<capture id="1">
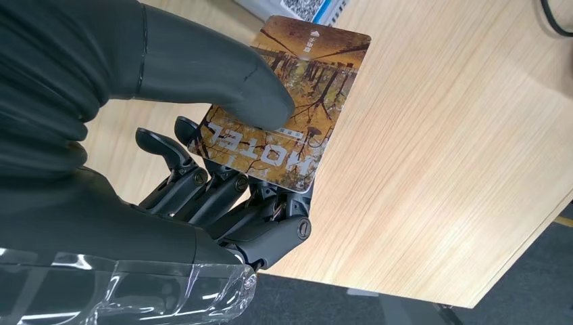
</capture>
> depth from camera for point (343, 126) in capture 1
196 millimeters or so.
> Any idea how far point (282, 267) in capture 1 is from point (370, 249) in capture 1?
Best guess: 78 millimeters.
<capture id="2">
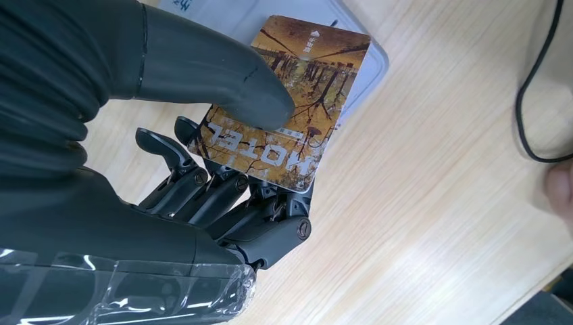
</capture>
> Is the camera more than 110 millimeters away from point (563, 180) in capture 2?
Yes.
